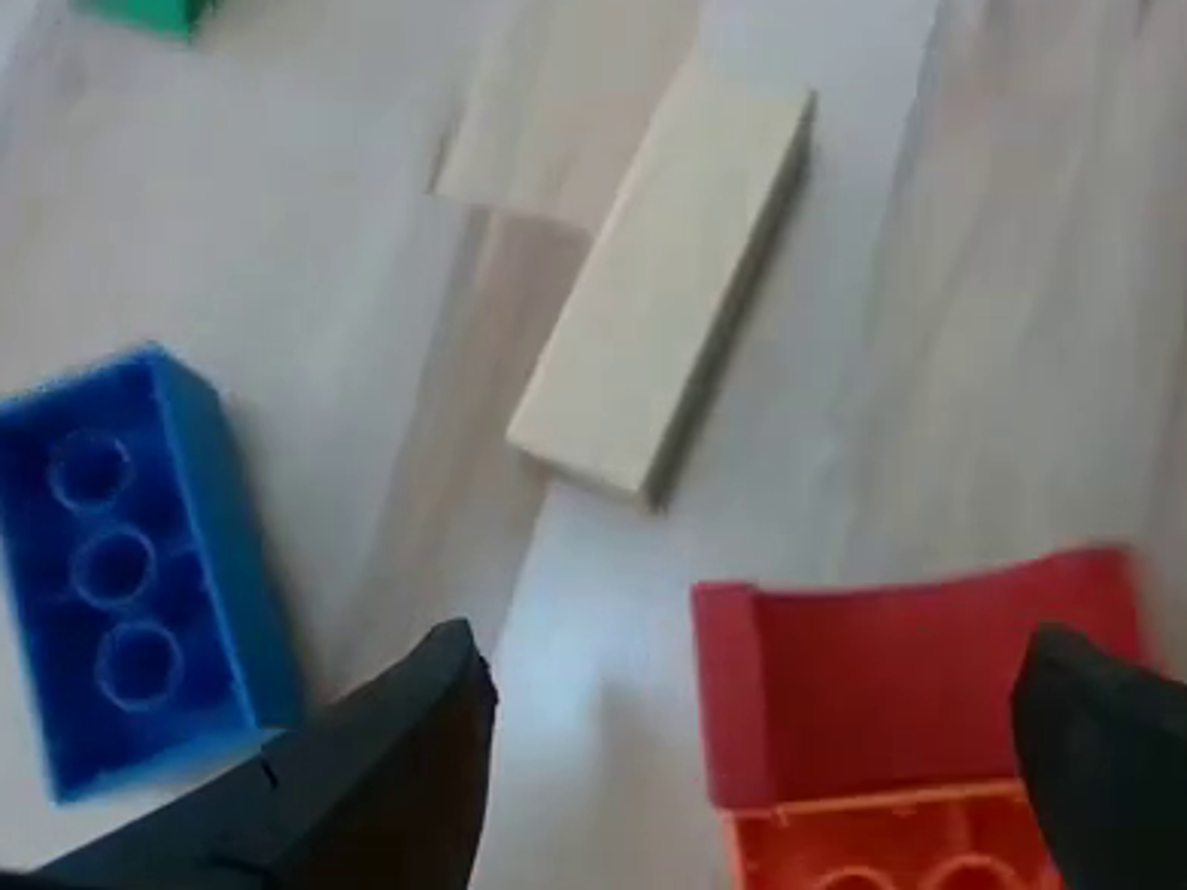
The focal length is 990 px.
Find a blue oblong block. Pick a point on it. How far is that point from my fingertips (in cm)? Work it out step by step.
Where the fingertips would meet: at (749, 680), depth ≈ 11.0 cm
Blue oblong block: at (159, 663), depth ≈ 14.7 cm
Ahead = object depth - fingertip depth = 14.7 - 11.0 = 3.7 cm
Right of the fingertips ≈ -8.5 cm
Down from the fingertips ≈ 0.4 cm
Straight-line distance = √(ahead² + right² + down²) = √(3.7² + (-8.5)² + 0.4²) = 9.3 cm
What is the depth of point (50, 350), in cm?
18.1
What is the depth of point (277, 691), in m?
0.151
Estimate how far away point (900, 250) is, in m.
0.174
